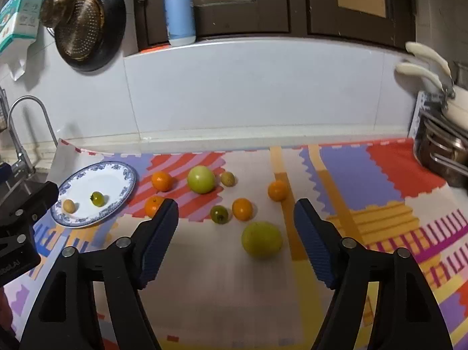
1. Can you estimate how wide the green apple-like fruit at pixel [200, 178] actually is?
5.1 centimetres.
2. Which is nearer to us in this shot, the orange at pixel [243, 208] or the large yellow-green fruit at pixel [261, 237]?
The large yellow-green fruit.
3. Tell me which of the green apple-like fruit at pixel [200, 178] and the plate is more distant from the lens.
The plate.
